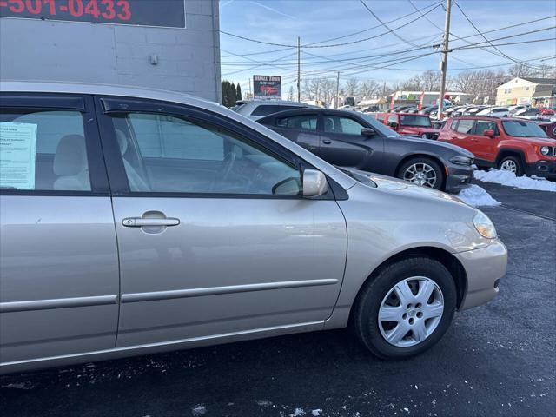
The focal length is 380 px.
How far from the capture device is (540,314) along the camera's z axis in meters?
3.21

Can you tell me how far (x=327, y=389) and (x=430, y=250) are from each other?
3.61 feet

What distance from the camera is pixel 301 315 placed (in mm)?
2287

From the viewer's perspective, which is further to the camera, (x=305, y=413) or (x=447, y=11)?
(x=447, y=11)

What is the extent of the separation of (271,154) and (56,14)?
6819mm

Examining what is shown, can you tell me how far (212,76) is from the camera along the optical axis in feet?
25.3

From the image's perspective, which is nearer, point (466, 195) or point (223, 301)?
point (223, 301)

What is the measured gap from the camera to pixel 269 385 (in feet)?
7.55

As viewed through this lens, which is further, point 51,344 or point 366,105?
point 366,105

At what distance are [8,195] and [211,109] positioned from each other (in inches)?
41.8

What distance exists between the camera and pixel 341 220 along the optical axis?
7.12 feet

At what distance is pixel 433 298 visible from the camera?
8.35 ft

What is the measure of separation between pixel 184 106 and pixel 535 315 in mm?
3243

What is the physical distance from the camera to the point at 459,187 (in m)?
7.20

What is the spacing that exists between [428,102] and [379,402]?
60459mm

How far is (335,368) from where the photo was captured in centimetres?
246

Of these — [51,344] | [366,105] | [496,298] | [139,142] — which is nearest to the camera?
[51,344]

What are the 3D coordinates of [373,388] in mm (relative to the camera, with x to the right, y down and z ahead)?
(580, 1088, 2293)

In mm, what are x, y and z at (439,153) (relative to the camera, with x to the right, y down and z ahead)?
(2985, -1022, 7035)

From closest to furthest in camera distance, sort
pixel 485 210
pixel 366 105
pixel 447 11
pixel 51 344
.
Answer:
pixel 51 344, pixel 485 210, pixel 447 11, pixel 366 105

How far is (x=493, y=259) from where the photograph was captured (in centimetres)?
258

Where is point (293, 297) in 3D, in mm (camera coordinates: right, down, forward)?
(88, 514, 2193)

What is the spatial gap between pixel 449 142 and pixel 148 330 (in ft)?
37.7
